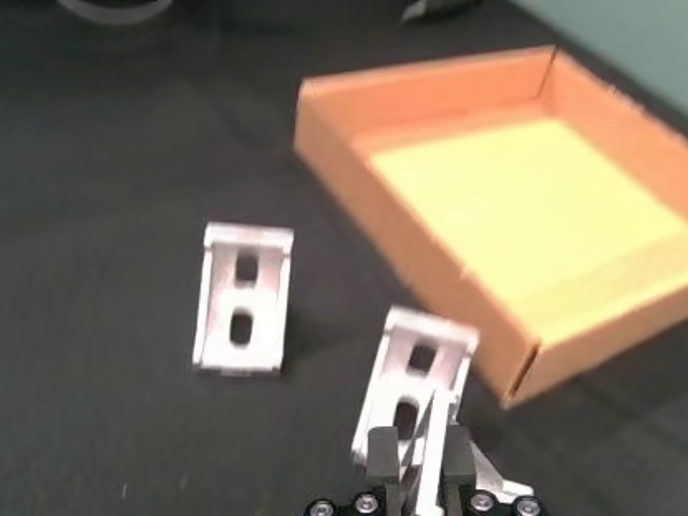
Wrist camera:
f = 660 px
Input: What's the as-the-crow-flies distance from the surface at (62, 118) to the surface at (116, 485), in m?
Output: 0.224
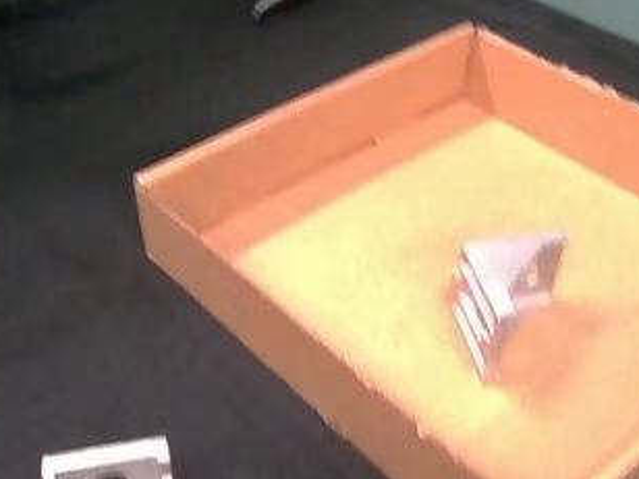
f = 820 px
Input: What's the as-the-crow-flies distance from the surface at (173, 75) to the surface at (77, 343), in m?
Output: 0.198
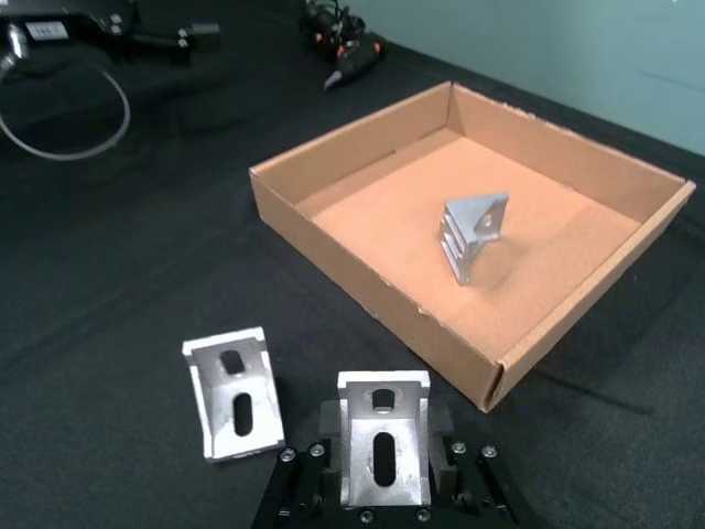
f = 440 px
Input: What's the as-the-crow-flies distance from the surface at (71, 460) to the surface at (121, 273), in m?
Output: 0.117
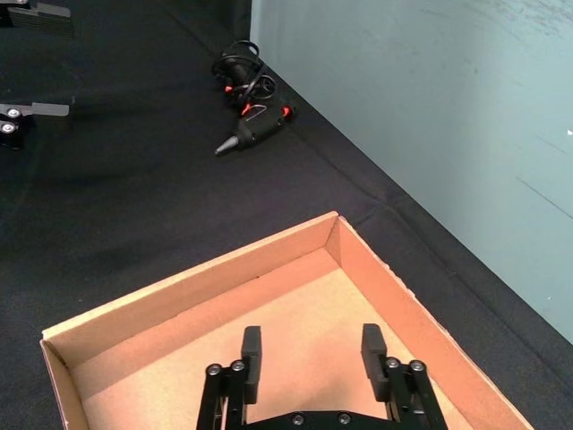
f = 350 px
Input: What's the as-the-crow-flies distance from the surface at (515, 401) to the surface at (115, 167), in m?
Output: 0.366
